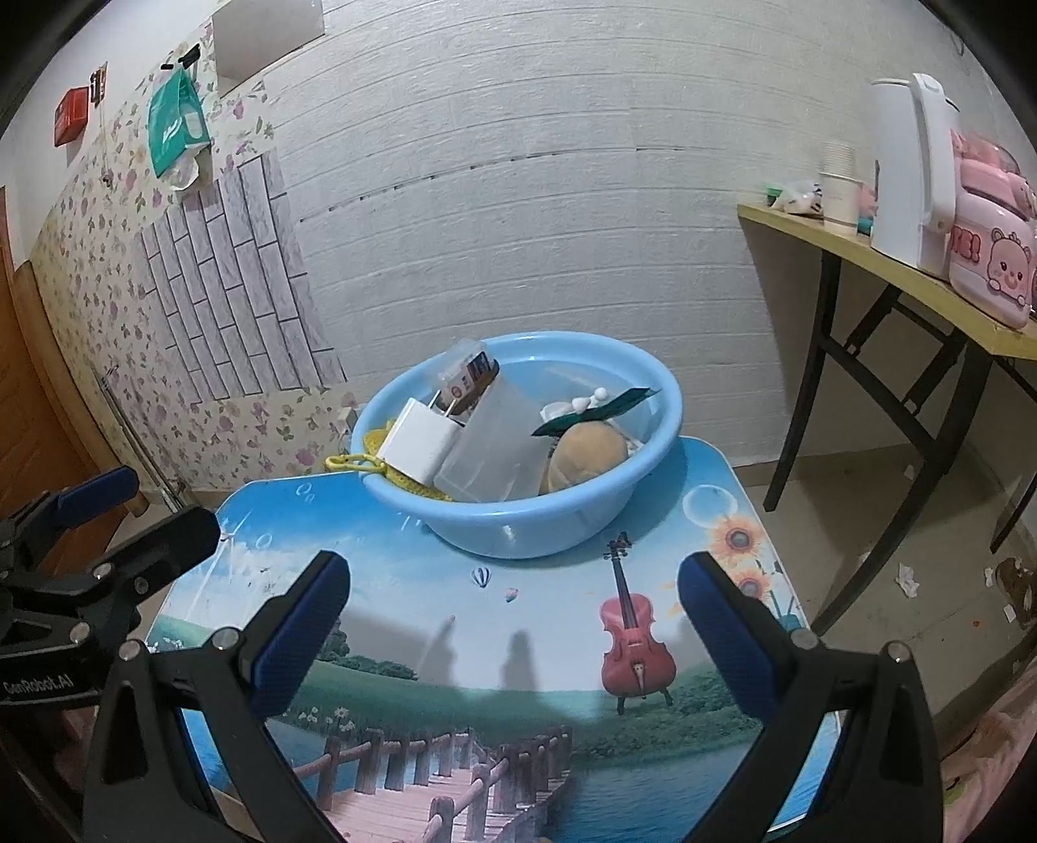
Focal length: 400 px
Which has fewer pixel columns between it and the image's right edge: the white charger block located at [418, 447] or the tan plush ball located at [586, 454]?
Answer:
The tan plush ball.
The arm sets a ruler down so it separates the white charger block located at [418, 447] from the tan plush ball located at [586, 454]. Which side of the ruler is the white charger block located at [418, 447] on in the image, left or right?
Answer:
Left.
